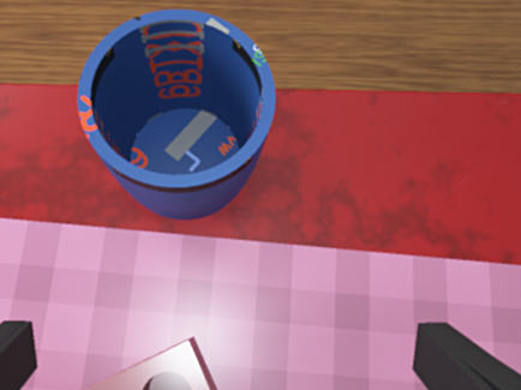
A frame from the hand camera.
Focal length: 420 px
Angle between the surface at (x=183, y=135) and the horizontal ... 0°
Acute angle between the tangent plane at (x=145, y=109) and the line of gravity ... 8°
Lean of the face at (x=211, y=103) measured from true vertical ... 8°
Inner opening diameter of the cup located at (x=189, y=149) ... 2.6 inches
